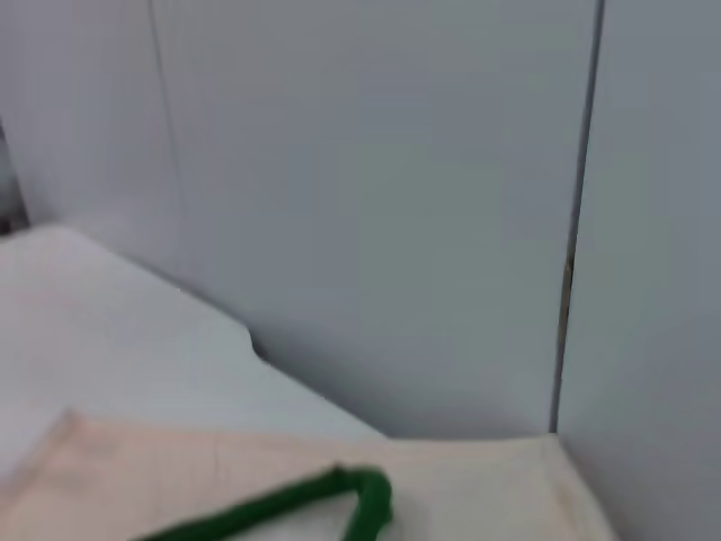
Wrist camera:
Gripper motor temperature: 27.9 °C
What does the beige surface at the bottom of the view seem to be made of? Possibly wood or cardboard
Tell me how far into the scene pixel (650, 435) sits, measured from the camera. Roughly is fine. Pixel (650, 435) sits about 36 centimetres away.
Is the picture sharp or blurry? Somewhat blurry, especially up close
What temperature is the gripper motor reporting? 27.9 °C
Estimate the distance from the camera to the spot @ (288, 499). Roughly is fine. 41 centimetres, roughly.
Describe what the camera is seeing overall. The view is mostly plain grey panels with thin dark seams between them, and a pale white surface lies to the left. At the bottom is a beige surface or box, with a bent dark green object in front of or on it.
